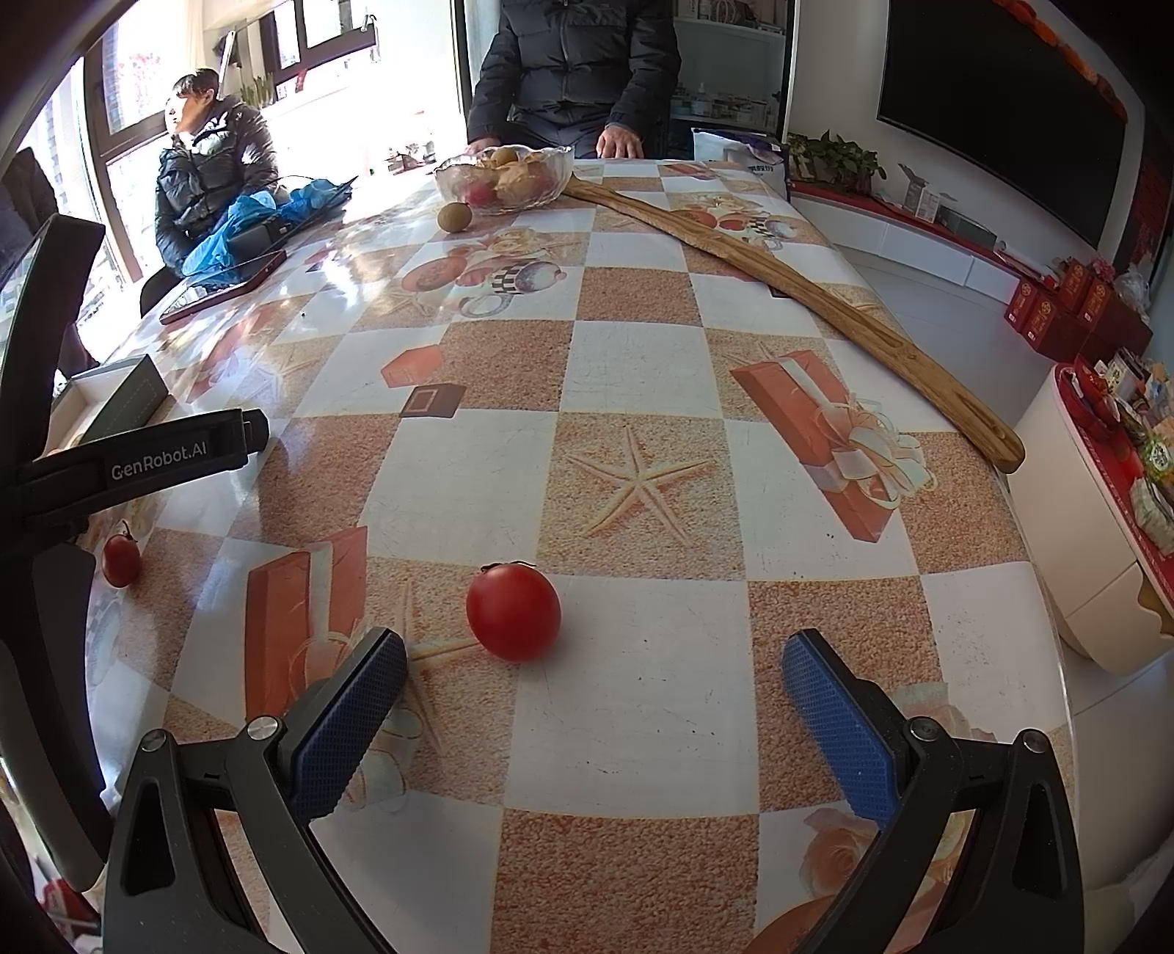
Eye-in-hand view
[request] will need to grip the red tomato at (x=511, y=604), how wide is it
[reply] 2.3 cm.
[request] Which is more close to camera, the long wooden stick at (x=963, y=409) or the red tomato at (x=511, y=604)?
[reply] The red tomato.
